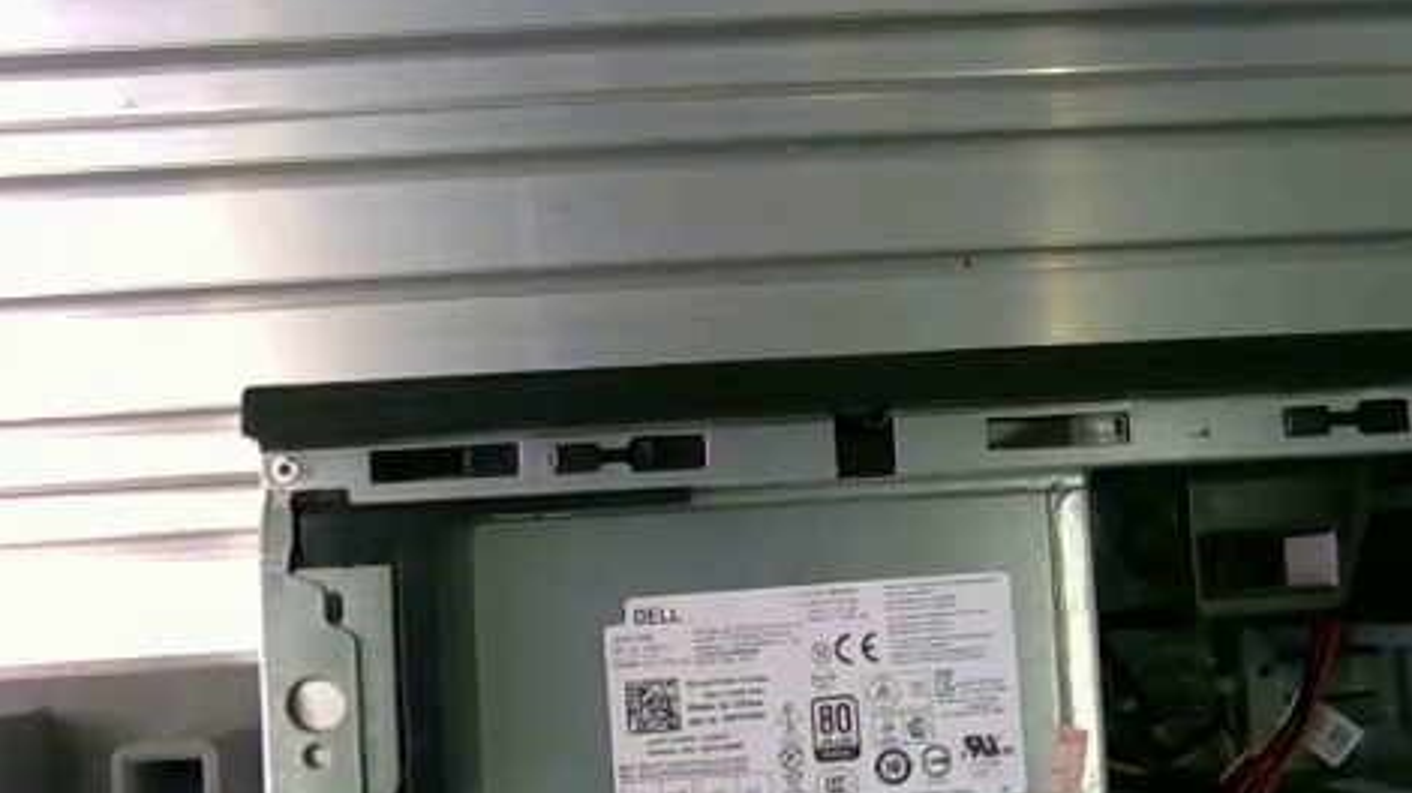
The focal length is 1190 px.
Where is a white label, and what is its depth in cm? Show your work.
Location: (851, 695)
Endpoints: (609, 715), (1017, 684)
Apparent span = √((1017 - 609)² + (715 - 684)²) = 409 px
Physical span ≈ 7.7 cm
Depth = focal length × physical span / apparent span = 1190 × 7.7 / 409 = 22.4 cm
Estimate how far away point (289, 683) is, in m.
0.206
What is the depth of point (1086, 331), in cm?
38.8
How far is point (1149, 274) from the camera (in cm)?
38.9
